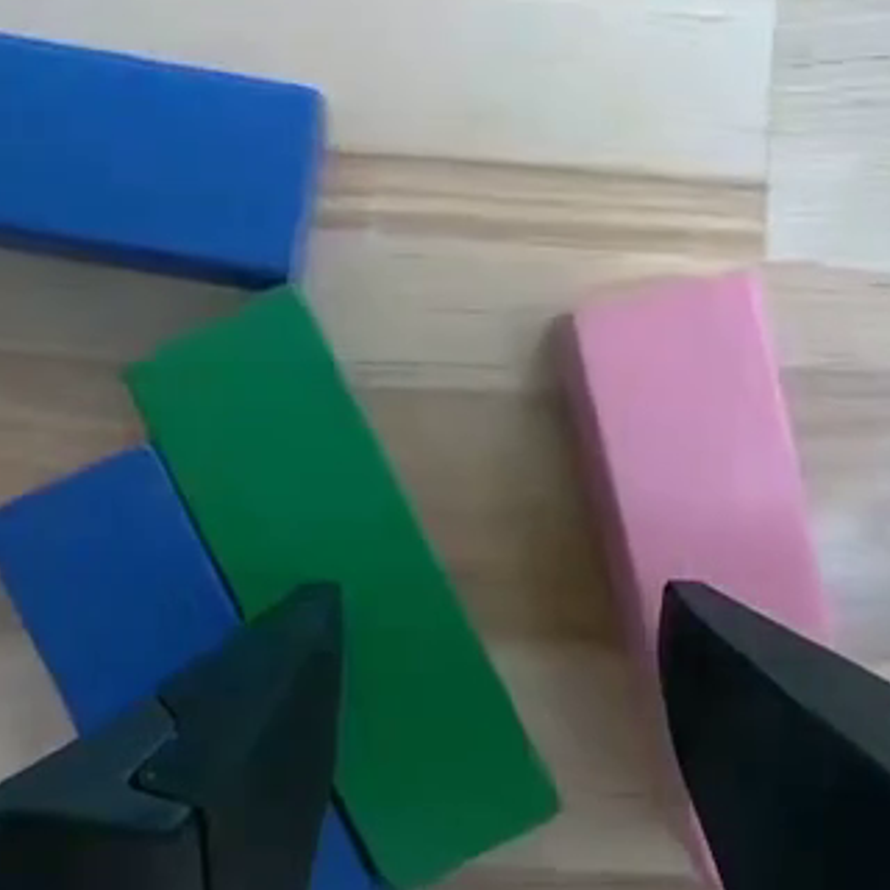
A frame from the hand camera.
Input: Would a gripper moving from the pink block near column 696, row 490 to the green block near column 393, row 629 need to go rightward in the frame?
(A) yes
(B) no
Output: B
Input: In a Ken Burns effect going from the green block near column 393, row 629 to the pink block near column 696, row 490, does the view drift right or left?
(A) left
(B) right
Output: B
